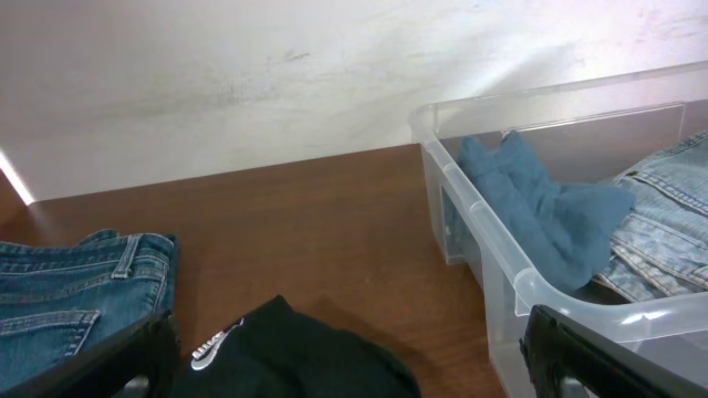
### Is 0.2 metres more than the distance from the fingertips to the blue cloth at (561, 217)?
No

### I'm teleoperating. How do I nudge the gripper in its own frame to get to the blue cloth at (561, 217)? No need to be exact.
Move the gripper 0.17 metres right, 0.07 metres down and 0.19 metres forward.

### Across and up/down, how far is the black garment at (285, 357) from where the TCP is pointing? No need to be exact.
That's 0.05 metres left and 0.13 metres down.

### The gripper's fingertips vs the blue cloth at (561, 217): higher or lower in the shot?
The gripper's fingertips are lower in the shot.

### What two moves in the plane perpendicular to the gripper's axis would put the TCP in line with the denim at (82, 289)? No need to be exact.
The sideways and vertical offset from the gripper's axis to the denim at (82, 289) is 0.25 metres left and 0.15 metres down.

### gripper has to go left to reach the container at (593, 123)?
No

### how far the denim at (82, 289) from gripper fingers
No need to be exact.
Around 0.35 metres, I'd say.

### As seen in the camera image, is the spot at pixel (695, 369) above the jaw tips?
No.

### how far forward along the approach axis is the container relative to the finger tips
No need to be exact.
The container is 0.29 metres ahead.

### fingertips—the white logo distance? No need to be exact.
Looks like 0.18 metres.

